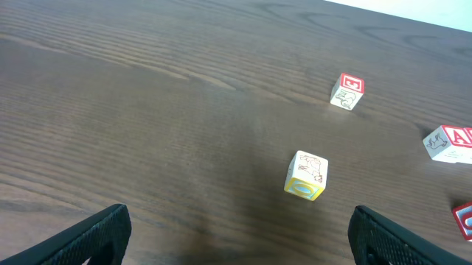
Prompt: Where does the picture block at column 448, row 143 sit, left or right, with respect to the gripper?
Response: The picture block at column 448, row 143? right.

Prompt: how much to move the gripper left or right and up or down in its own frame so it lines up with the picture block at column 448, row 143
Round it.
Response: Move the gripper 9 inches right and 2 inches down.

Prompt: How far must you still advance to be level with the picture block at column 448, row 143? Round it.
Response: The picture block at column 448, row 143 is 6 inches ahead.

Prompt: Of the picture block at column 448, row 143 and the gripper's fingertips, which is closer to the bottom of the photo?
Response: The gripper's fingertips are nearer the bottom of the photo than the picture block at column 448, row 143.

